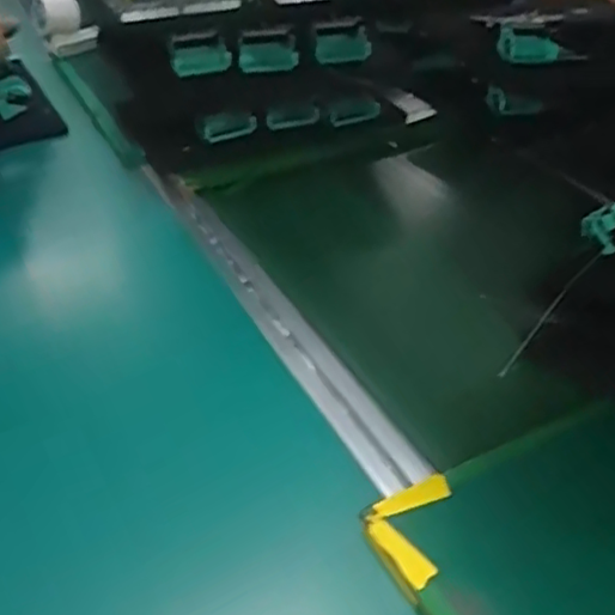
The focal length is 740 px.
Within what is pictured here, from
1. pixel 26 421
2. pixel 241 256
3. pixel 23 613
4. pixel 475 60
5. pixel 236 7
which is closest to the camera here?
pixel 241 256

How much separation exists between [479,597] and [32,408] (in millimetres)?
973

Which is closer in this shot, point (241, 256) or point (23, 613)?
point (241, 256)

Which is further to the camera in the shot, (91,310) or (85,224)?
(91,310)

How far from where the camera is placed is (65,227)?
1029 millimetres

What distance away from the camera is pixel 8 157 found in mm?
1046

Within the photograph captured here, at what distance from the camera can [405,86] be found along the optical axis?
1.093 meters

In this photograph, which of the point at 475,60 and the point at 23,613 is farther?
the point at 23,613

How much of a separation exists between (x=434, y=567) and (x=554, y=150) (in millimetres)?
679

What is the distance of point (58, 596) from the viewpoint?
4.651 ft

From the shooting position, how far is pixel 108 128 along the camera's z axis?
3.612 feet

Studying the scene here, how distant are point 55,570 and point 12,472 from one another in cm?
23.4

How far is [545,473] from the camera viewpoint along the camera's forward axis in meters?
0.538

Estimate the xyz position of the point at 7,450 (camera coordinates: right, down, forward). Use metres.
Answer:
(-0.508, 0.242, 1.276)

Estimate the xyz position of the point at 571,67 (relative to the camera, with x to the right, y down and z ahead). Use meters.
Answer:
(0.376, -0.342, 1.045)

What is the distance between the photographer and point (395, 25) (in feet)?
4.403

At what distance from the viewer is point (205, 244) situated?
866mm

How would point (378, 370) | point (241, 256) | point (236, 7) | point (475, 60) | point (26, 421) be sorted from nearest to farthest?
1. point (378, 370)
2. point (241, 256)
3. point (236, 7)
4. point (475, 60)
5. point (26, 421)

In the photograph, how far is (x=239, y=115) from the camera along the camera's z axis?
0.992 metres

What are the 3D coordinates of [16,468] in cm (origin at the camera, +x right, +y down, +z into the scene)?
(-50.0, 27.6, 129.2)

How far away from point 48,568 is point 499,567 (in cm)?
113.8

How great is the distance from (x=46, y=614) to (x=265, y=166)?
3.270ft

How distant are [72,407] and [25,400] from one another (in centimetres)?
7.5
